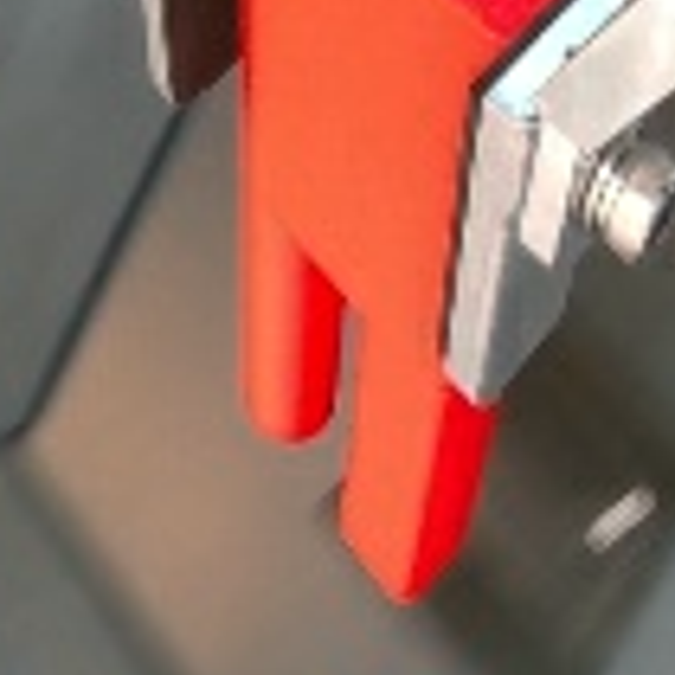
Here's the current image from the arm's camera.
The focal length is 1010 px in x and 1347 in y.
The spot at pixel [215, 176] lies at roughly 0.508 metres from the camera.
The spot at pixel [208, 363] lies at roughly 0.505 metres from the camera.
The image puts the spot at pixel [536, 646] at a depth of 0.411 metres.
